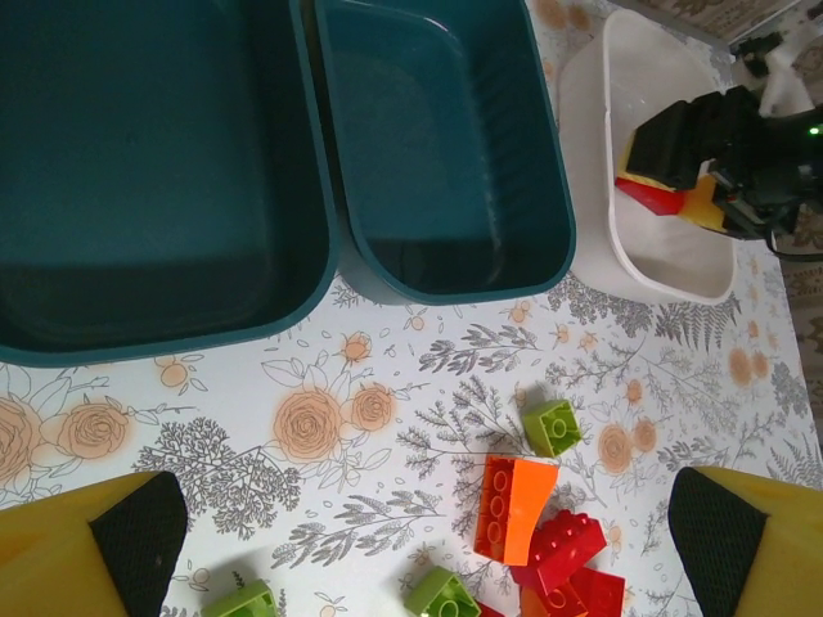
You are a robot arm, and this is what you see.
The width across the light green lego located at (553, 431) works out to 3.9 centimetres.
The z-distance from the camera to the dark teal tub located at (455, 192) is 37.2 centimetres.
